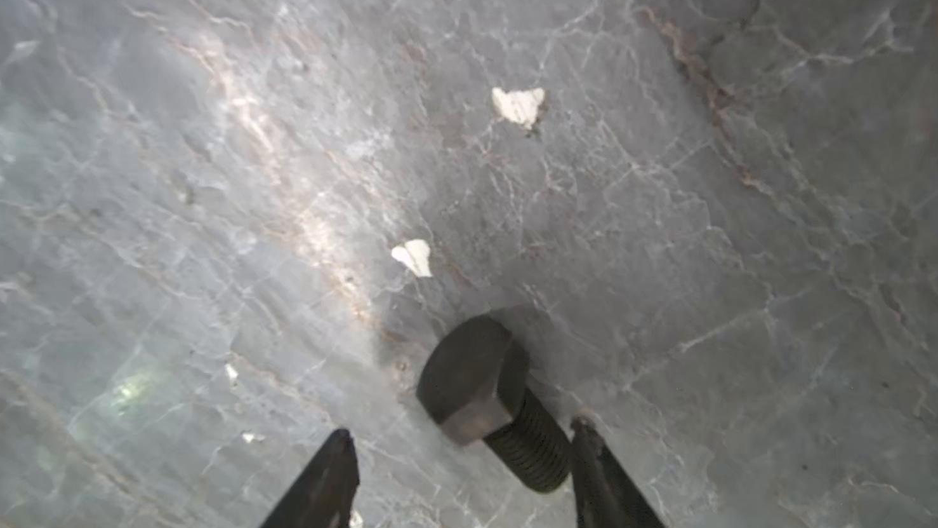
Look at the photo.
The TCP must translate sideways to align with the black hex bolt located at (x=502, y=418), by 6 mm to the right.
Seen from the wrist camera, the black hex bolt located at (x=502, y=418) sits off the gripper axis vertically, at 13 mm up.
